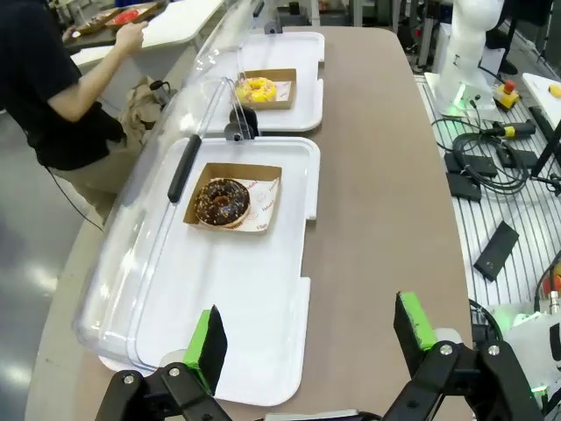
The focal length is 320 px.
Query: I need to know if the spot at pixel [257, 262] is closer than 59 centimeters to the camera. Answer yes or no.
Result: Yes
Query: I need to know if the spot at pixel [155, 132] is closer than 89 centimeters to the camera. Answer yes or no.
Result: Yes
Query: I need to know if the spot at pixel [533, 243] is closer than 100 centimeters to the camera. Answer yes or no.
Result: Yes
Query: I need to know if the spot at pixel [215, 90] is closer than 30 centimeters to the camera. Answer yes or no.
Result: No
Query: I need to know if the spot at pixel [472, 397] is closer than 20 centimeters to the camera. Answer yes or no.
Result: Yes
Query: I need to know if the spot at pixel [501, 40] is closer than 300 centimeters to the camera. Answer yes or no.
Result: Yes
